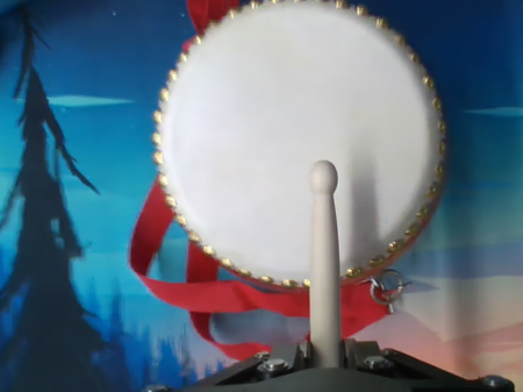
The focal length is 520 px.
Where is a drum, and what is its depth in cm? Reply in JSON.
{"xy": [299, 88], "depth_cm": 29.1}
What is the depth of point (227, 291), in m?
0.39
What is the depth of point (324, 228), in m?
0.17
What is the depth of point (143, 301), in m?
0.41
